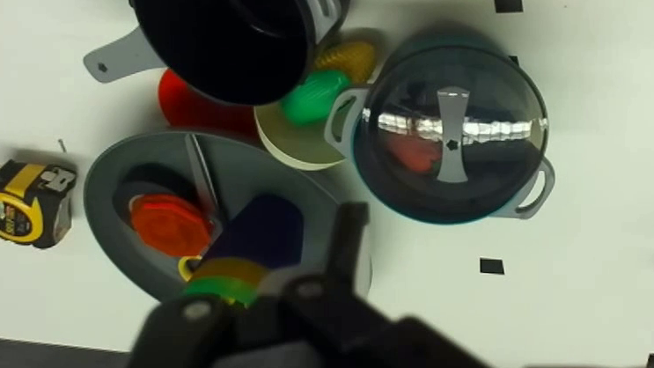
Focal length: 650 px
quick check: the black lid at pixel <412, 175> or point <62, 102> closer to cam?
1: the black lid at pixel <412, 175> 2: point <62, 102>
1
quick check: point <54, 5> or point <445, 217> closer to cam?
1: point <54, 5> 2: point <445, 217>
2
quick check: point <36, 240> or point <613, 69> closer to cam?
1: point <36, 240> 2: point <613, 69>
2
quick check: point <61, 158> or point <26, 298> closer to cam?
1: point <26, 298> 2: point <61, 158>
2
